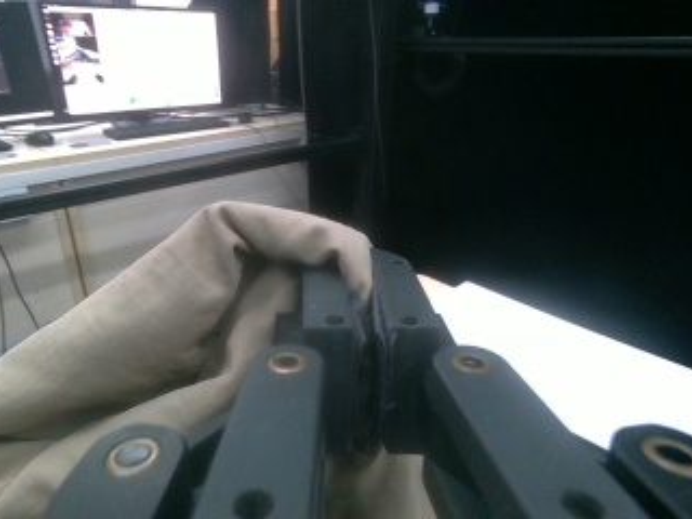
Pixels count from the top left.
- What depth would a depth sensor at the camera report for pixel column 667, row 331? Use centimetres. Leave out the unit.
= 111.3
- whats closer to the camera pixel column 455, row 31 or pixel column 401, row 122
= pixel column 455, row 31
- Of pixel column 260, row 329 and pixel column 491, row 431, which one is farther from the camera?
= pixel column 260, row 329
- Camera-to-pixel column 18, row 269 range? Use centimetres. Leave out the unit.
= 119.6
